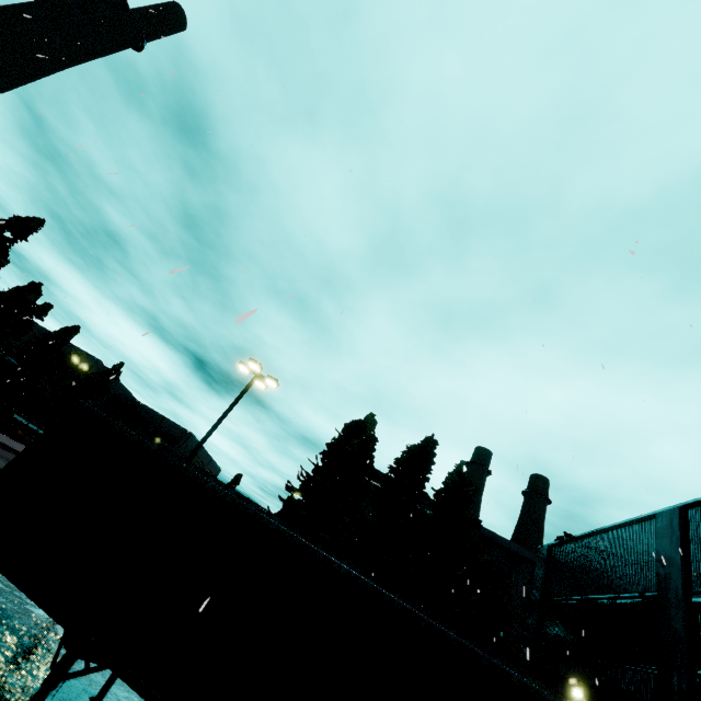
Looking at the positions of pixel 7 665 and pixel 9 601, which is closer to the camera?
pixel 7 665

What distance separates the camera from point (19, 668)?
5.64 meters

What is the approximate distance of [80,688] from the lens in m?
6.12

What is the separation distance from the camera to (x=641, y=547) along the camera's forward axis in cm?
1162

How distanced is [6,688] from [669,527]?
1565 centimetres

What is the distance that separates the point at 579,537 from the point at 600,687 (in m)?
5.45

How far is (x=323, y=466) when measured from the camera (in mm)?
24984

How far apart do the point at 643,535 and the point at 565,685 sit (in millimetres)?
5943

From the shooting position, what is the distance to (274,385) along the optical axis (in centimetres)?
1834

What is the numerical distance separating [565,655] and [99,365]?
3062 inches

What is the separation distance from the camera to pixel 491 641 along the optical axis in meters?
21.0

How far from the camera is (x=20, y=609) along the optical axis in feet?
23.8

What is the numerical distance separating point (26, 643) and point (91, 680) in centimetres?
135

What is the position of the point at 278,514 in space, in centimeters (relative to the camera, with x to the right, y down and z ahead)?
(-477, 1090, 2333)

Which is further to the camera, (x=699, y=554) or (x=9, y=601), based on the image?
(x=699, y=554)

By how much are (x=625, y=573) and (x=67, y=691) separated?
15276mm

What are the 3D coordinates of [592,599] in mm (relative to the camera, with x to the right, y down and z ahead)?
(8807, 9087, 12781)

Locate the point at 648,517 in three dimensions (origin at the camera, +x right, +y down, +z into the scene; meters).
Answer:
(9.92, 5.55, 11.65)

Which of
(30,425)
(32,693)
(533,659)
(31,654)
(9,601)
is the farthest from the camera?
(30,425)

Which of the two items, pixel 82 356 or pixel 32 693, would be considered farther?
pixel 82 356

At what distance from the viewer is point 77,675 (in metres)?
5.16

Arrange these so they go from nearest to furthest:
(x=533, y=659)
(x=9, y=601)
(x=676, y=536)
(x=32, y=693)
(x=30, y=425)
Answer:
(x=32, y=693)
(x=9, y=601)
(x=676, y=536)
(x=533, y=659)
(x=30, y=425)

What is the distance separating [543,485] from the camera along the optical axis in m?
45.0
